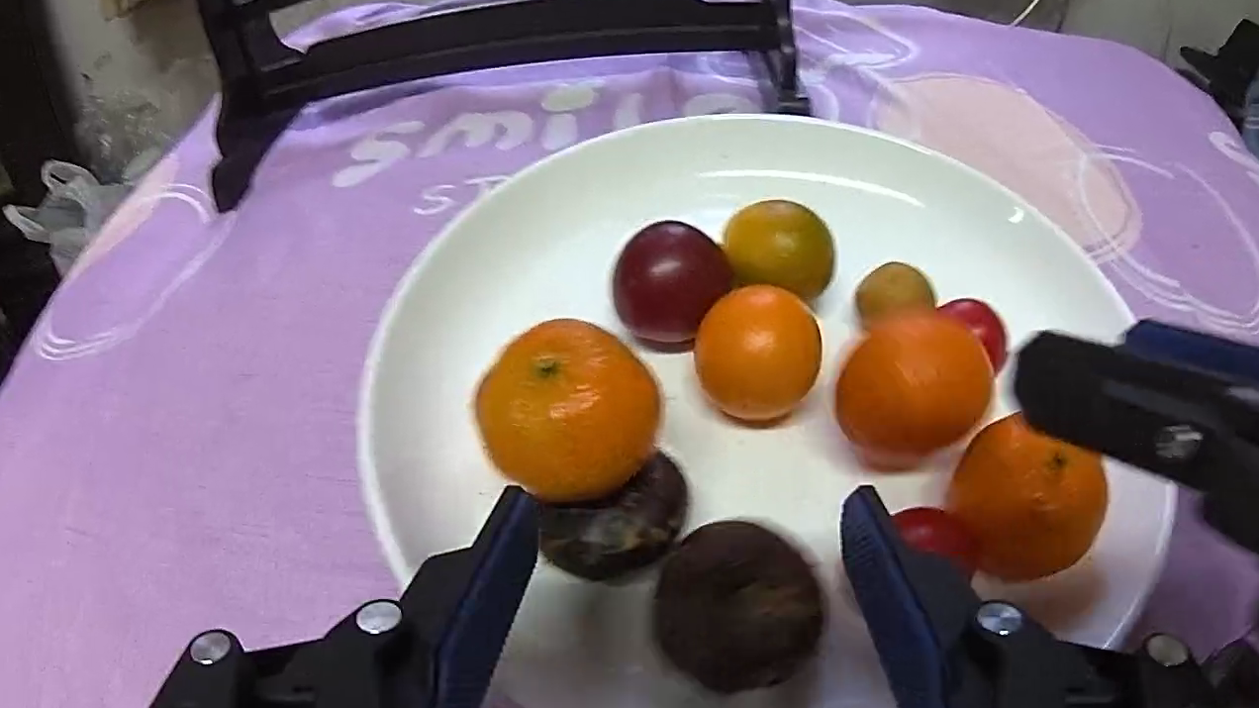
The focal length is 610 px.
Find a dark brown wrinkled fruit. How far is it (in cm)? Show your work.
Location: (623, 534)
Edges: (604, 497), (638, 570)
Size in the image = sqrt((638 - 604)^2 + (570 - 497)^2) = 81 px
Physical size ≈ 1.9 cm
Depth = focal length * physical size / size in the image = 610 * 1.9 / 81 = 14.3 cm
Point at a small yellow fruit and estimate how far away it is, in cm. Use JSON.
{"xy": [892, 288], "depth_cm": 19.3}
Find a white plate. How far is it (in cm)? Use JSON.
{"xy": [584, 672], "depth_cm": 12.7}
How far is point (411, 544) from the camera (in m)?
0.13
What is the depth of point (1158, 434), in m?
0.07
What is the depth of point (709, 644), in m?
0.11
